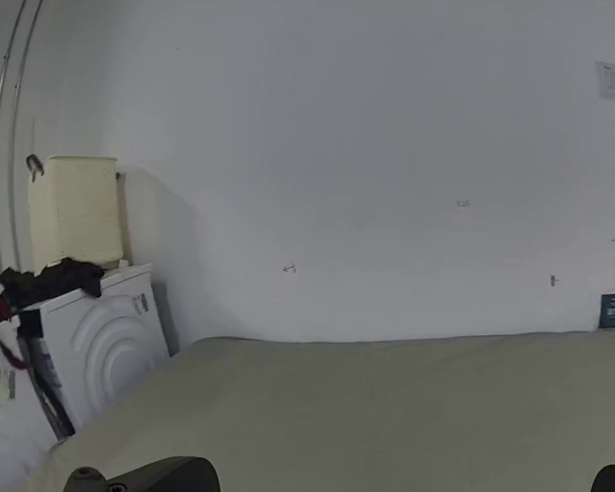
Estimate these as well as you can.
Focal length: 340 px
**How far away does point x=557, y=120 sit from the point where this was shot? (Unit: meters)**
0.910

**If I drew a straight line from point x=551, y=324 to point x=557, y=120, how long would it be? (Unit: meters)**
0.766

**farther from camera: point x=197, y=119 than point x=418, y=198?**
yes

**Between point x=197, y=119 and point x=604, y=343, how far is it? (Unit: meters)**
1.742

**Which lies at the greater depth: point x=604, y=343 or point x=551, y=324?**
point x=551, y=324

